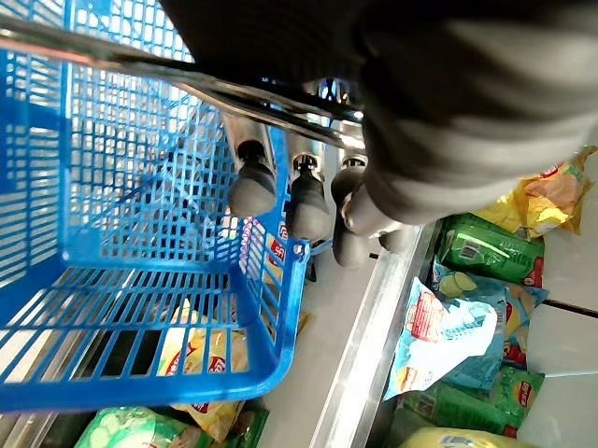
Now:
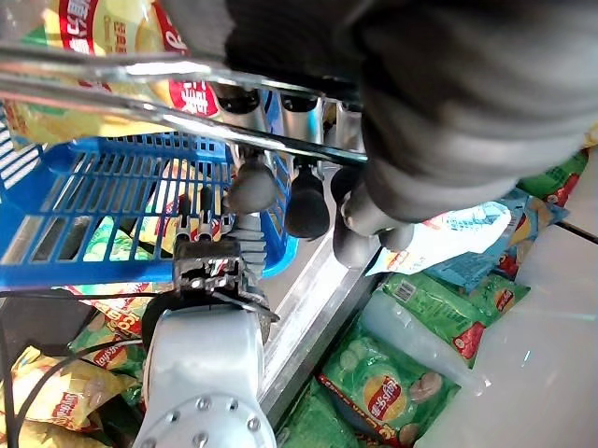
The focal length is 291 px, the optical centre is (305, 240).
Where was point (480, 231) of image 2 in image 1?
[474, 335]
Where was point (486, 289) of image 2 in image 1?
[503, 386]
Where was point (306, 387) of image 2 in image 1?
out of view
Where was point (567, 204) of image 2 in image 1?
[544, 284]
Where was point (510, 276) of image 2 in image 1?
[521, 365]
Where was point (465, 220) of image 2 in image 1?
[457, 327]
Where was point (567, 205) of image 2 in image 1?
[544, 285]
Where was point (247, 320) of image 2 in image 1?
out of view
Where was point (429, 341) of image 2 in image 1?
out of view
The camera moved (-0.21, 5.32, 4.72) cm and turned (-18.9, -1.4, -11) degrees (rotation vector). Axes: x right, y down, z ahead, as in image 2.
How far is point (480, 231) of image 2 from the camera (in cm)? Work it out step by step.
In image 1: (474, 335)
Lens distortion: small
With the camera's turn undone = (474, 335) rotated by (18.9, 1.4, 11) degrees = (461, 266)
Parallax in y = 266 - 231 = 35 px
Pixels from centre = 266 - 240 = 26 px
Depth = (focal length * move down - pixels from centre * move ahead) / parallax = (291 * 5.32 - 26 * 4.72) / 35 = (1548.12 - 122.72) / 35 = 1425.4 / 35 = 40.7 cm
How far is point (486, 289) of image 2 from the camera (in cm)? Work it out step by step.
In image 1: (503, 386)
Lens distortion: small
With the camera's turn undone = (503, 386) rotated by (18.9, 1.4, 11) degrees = (470, 312)
Parallax in y = 312 - 289 = 23 px
Pixels from centre = 312 - 240 = 72 px
Depth = (focal length * move down - pixels from centre * move ahead) / parallax = (291 * 5.32 - 72 * 4.72) / 23 = (1548.12 - 339.84) / 23 = 1208.28 / 23 = 52.5 cm
